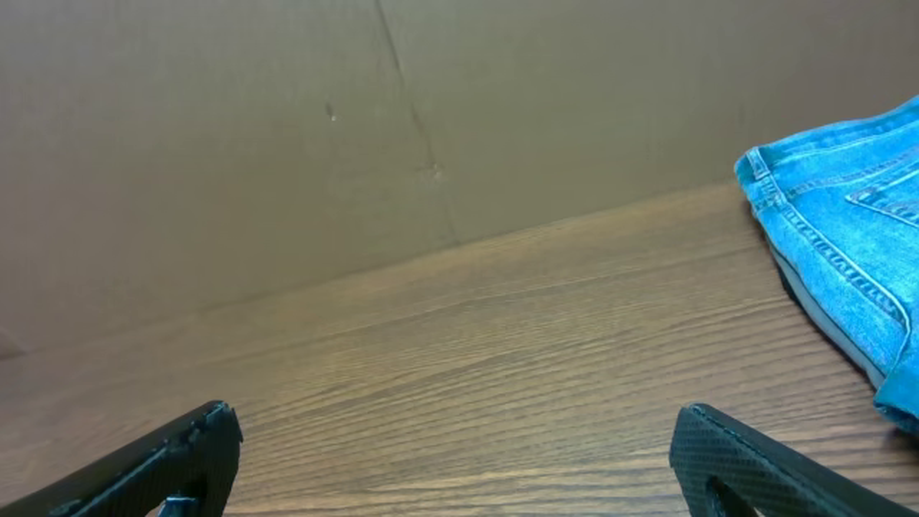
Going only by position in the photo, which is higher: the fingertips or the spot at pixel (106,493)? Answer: the fingertips
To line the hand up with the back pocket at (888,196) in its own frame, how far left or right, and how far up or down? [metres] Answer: 0.340 m right / 0.036 m down
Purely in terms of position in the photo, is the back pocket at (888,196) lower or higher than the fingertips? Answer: higher
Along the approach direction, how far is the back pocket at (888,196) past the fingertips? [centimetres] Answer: 28.2 cm
